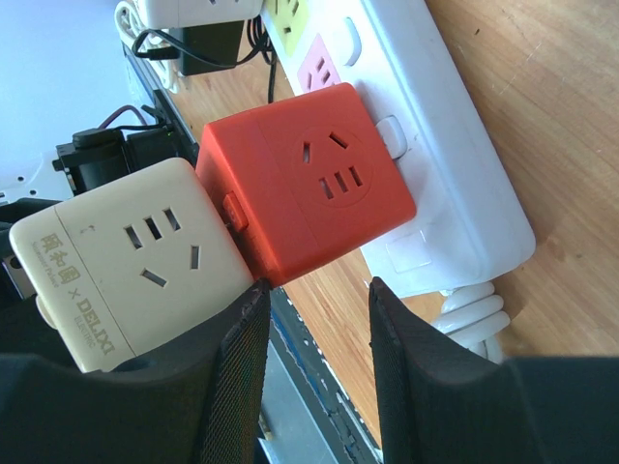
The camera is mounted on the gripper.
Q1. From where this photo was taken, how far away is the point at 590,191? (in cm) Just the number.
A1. 12.5

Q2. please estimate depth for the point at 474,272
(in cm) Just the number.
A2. 14.2

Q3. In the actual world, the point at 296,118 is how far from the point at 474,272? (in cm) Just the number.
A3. 8.4

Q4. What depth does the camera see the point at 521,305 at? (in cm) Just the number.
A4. 16.4

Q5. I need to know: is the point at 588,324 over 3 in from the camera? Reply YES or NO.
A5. YES

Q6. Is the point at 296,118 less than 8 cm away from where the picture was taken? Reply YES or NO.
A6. NO

